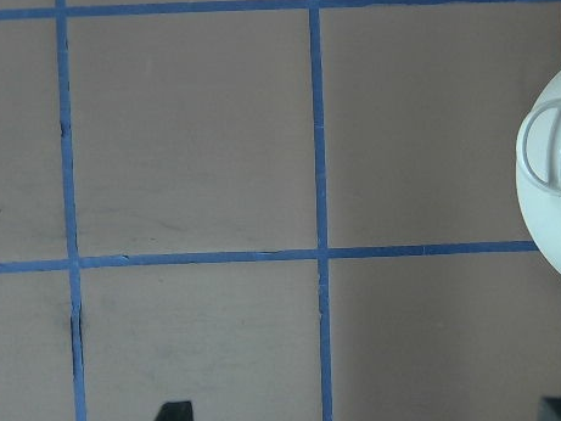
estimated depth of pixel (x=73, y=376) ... 22.2 inches
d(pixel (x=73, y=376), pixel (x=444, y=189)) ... 15.9 inches
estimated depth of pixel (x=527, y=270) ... 20.9 inches
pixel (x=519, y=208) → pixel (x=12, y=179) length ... 19.2 inches
